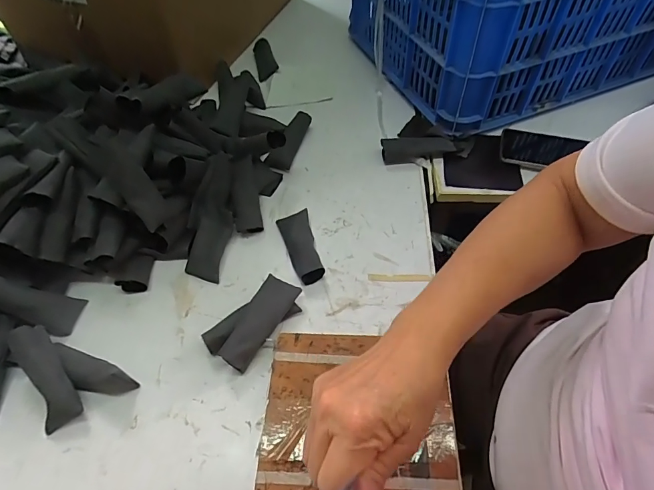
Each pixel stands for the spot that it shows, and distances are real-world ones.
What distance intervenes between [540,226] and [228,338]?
30.8 centimetres

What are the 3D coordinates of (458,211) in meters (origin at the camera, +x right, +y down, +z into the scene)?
(0.211, -0.054, 0.614)

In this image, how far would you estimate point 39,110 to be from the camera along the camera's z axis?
52.7cm

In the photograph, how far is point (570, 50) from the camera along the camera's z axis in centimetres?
53.6

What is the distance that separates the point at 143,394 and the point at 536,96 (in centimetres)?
66.4

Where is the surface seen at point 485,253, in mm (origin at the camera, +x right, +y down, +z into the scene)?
(123, 7, 295)

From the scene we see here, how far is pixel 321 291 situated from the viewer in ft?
1.52

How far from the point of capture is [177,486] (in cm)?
35.8

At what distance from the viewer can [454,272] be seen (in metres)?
0.30

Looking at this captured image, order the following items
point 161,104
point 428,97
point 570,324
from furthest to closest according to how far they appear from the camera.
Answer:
point 428,97, point 161,104, point 570,324

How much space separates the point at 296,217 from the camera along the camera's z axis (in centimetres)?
51.7

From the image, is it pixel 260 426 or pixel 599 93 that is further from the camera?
pixel 599 93

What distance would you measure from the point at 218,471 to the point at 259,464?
0.04 metres

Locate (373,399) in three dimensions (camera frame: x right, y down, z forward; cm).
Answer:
(2.6, 8.6, 21.6)

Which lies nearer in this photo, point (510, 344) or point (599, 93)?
point (510, 344)

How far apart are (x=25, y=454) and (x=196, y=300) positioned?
0.21m

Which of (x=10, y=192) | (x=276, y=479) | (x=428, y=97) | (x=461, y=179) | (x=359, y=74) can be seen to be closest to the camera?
(x=276, y=479)

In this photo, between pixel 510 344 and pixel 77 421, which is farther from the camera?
pixel 510 344

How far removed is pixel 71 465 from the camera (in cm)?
37.5

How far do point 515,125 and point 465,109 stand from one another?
0.11 m

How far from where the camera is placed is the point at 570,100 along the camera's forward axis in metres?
0.62

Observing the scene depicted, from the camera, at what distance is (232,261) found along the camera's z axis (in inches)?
19.34

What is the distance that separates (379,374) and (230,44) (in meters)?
1.19
